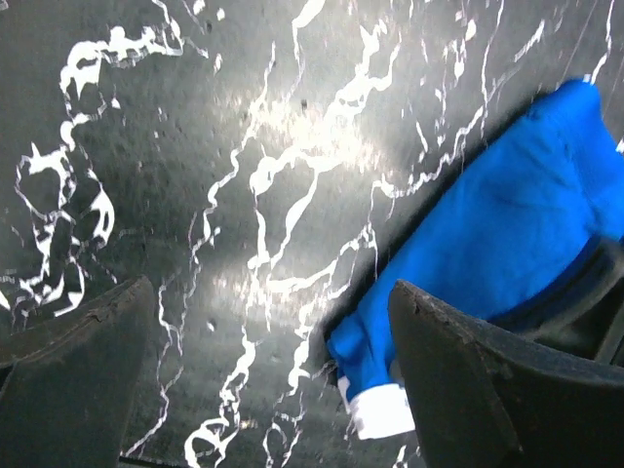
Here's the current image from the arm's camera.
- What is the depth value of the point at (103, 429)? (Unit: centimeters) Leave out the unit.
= 10.2
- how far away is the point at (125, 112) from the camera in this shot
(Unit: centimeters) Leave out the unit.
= 20.9
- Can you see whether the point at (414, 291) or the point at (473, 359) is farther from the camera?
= point at (414, 291)
